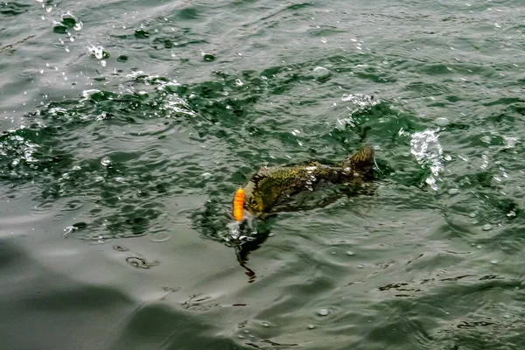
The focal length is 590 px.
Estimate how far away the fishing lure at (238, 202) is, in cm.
428.1
